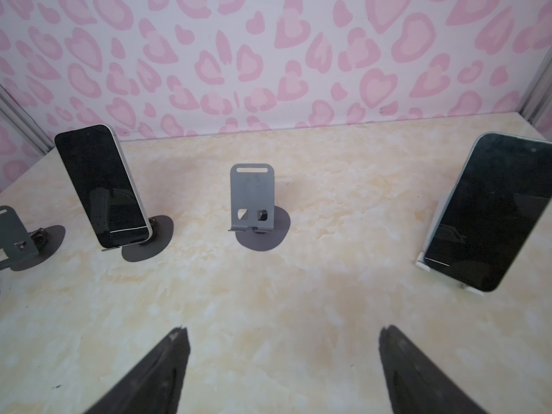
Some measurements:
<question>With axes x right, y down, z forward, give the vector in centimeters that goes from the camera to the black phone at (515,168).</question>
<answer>[21.9, -3.4, 21.8]</answer>
